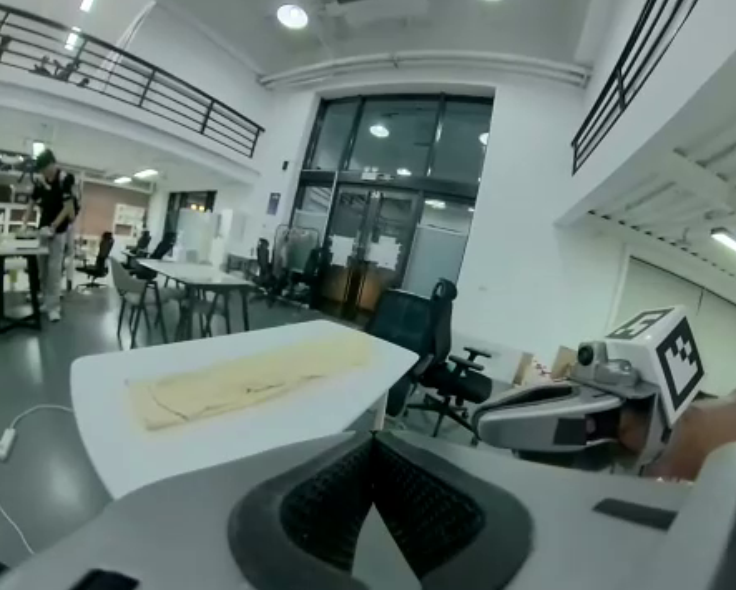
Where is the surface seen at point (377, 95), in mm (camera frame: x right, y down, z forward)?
(192, -4077, 4412)

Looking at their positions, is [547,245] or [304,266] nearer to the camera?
[547,245]

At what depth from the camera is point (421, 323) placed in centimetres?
171.5

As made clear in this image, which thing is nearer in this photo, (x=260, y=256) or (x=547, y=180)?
(x=547, y=180)

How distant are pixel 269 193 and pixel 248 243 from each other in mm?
1180

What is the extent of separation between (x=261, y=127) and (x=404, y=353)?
243.56 inches

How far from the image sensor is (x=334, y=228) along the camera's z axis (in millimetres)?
4781

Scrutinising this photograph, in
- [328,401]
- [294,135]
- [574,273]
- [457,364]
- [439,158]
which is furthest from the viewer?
[294,135]

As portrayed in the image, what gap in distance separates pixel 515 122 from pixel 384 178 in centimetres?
238.6

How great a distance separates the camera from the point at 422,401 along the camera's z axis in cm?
219.4

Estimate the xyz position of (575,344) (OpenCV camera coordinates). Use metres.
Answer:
(3.006, 0.694, 2.986)

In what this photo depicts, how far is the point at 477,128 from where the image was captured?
3.776 meters

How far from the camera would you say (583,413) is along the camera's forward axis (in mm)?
127

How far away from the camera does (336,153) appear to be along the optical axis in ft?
15.856

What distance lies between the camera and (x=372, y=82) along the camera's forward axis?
406.3 centimetres

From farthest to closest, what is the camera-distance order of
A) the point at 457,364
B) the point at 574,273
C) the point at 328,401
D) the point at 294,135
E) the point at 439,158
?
the point at 294,135
the point at 439,158
the point at 574,273
the point at 457,364
the point at 328,401

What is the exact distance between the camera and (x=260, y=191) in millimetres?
5096

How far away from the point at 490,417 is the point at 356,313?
4.483m

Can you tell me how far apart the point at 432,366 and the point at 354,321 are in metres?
2.930

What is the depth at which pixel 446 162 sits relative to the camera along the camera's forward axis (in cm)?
401.5

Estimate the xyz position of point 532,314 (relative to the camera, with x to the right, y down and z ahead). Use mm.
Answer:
(2378, 271, 3252)

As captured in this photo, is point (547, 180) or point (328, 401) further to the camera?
point (547, 180)

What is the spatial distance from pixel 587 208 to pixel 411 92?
382.3cm
